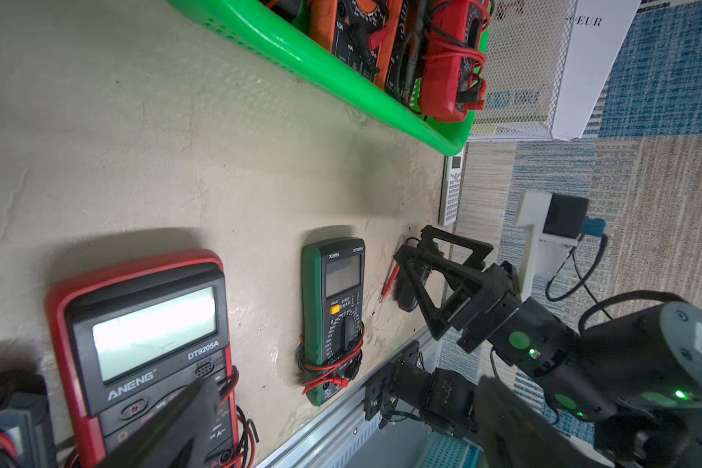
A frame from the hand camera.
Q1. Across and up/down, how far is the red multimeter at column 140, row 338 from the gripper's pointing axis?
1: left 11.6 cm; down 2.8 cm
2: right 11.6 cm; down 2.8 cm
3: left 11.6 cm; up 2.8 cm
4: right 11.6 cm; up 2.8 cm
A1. 1

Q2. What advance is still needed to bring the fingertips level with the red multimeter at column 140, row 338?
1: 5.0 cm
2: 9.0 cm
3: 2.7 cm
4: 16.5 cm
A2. 1

